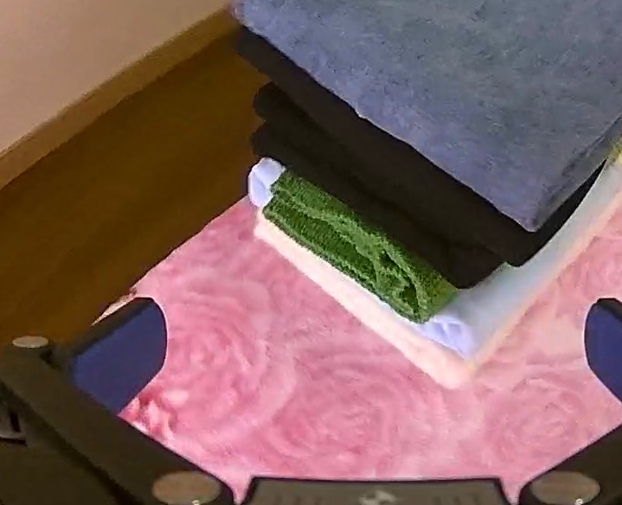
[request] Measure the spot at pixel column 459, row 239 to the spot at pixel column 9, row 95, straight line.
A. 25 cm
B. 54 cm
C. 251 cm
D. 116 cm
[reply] D
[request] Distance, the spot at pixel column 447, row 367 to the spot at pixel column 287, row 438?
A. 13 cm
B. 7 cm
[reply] A
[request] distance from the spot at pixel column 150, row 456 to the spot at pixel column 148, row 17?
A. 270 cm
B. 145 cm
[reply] B
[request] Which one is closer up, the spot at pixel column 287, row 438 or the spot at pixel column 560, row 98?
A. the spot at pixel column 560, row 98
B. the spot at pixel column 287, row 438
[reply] A
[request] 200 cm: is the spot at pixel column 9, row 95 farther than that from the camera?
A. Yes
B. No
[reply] B
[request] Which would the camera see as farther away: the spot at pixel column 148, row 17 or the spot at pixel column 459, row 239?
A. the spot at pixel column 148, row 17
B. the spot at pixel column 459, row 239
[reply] A
